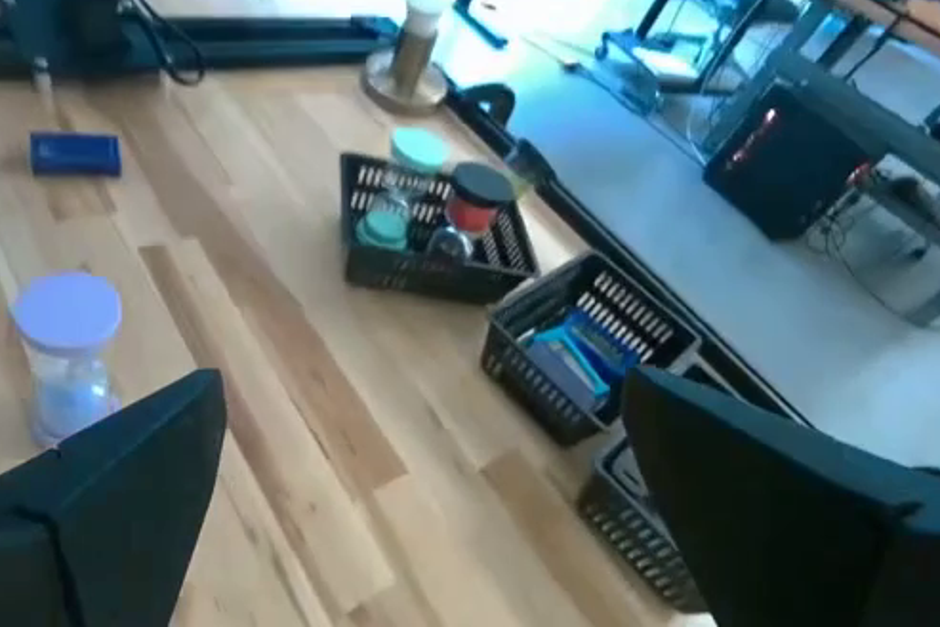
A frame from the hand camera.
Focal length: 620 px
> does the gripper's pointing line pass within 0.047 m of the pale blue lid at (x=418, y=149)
Yep.
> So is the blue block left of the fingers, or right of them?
Left.
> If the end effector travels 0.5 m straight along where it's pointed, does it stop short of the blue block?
Nope.
